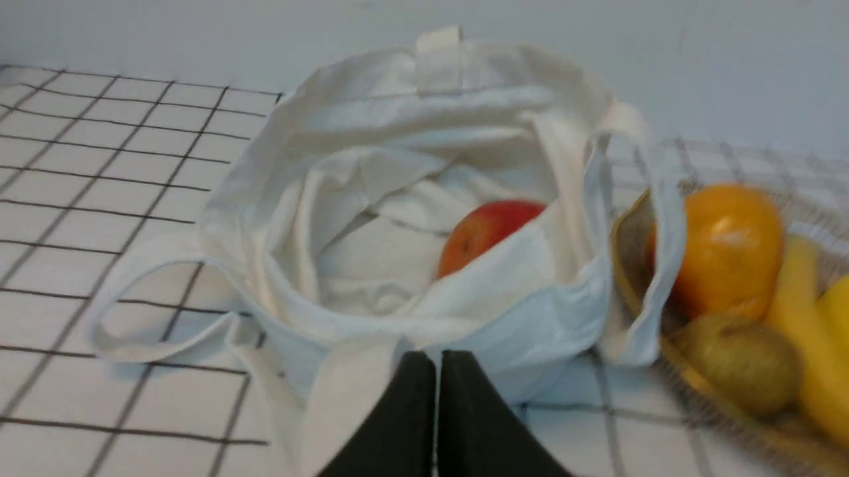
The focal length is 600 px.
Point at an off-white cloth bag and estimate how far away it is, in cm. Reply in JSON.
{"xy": [440, 126], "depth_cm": 34.7}
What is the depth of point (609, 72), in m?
0.549
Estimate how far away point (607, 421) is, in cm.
31.1
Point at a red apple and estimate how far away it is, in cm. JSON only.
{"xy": [499, 217], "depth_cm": 30.9}
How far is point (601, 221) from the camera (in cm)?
25.7
